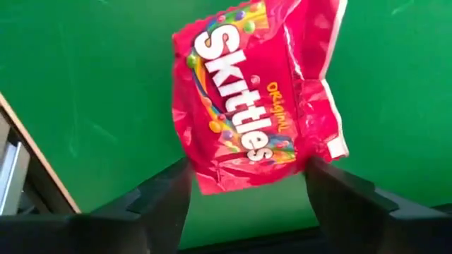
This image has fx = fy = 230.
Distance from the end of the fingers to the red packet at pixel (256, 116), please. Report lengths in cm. 3.7 cm
